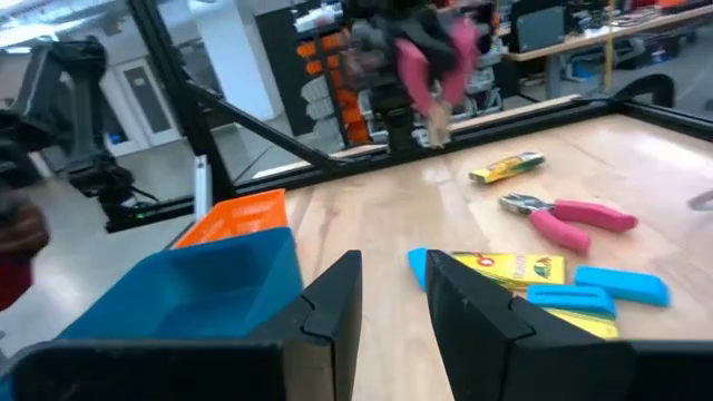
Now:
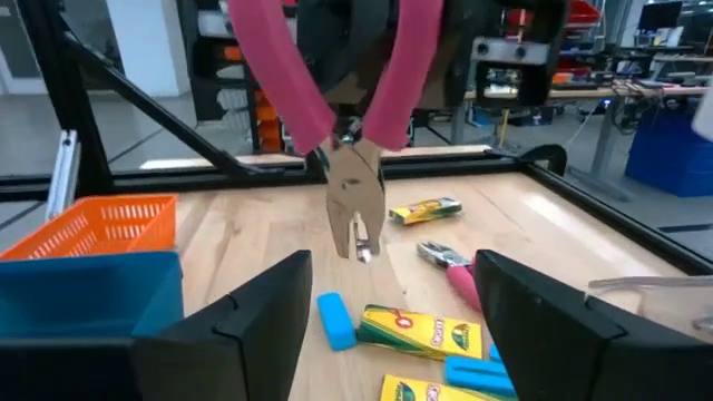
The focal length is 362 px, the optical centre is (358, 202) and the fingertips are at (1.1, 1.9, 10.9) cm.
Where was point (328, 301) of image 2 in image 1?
[415, 255]
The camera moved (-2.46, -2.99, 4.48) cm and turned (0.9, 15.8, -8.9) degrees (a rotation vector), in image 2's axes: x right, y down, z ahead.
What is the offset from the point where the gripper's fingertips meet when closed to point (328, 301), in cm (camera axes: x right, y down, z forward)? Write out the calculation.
In image 1: (415, 255)
Lens distortion: small
With the camera's turn undone = (415, 255) rotated by (-0.9, -15.8, 8.9) degrees = (306, 261)
Shift in y = 261 - 301 = -40 px
Pixels from centre = 261 - 202 = 59 px
Depth = (focal length * move down - pixels from centre * move ahead) / shift = (362 * (-2.99) - 59 * 4.48) / (-40) = (-1082.38 - 264.32) / (-40) = -1346.7 / (-40) = 33.7 cm
Right of the camera = (x - centre x) * depth / focal length = (328 - 358) * 33.7 / 362 = -2.8 cm
Down from the camera = (y - centre y) * depth / focal length = (301 - 202) * 33.7 / 362 = 9.2 cm
Offset = (right, down, depth) - fingertips = (-2.8, 9.2, 33.7) - (1.1, 1.9, 10.9) = (-3.9, 7.3, 22.8) cm
If I closed now, would that point be between the fingertips? no
